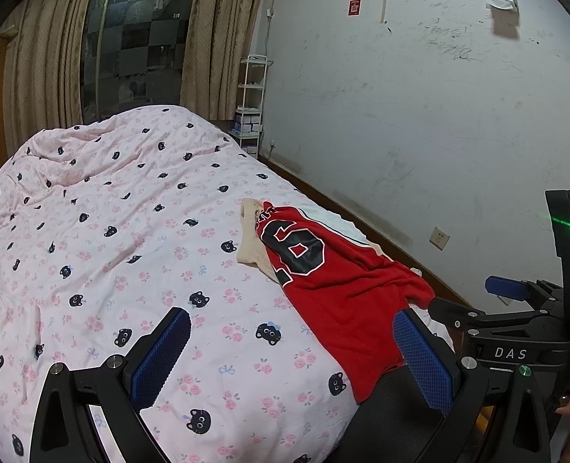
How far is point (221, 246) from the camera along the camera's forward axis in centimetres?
44.1

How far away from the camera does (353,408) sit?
273 mm

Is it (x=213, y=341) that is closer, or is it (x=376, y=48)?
(x=213, y=341)

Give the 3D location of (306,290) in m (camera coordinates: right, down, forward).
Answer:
(0.033, 0.089, 0.355)

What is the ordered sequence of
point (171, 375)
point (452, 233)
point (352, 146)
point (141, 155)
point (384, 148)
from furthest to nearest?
1. point (352, 146)
2. point (384, 148)
3. point (452, 233)
4. point (141, 155)
5. point (171, 375)

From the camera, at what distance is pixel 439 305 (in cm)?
15.3

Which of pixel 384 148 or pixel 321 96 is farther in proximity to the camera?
pixel 321 96

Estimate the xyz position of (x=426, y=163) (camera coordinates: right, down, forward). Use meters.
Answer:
(0.668, -0.333, 0.977)

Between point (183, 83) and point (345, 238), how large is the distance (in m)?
2.037

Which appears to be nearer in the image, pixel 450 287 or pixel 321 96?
pixel 450 287

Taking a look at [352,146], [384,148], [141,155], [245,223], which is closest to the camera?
[245,223]

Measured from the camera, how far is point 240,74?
1.740 m

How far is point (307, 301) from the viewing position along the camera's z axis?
338 millimetres

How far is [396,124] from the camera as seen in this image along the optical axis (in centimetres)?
104.9

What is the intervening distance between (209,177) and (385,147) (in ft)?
3.072

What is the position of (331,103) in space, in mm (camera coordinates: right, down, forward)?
(287, -809, 1352)

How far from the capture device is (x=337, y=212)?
61.27 inches

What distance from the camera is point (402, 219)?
1.174 meters

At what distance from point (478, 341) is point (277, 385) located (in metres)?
0.230

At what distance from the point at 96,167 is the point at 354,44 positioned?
4.664ft

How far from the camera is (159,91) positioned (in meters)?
1.617

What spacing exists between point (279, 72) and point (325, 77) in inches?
21.51

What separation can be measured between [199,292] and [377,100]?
4.102 ft
